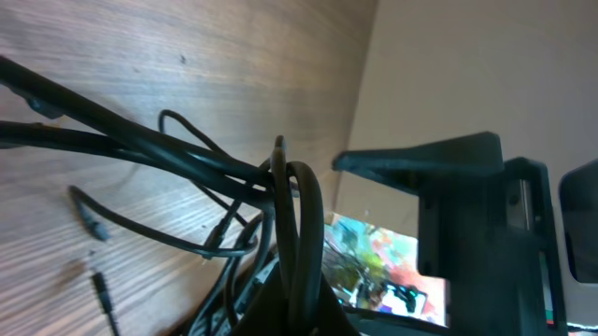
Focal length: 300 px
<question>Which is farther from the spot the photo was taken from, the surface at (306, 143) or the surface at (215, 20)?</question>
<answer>The surface at (306, 143).</answer>
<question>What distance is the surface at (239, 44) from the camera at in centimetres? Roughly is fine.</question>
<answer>39 centimetres.</answer>
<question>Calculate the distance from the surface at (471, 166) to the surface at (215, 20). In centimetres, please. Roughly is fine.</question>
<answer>32 centimetres.</answer>
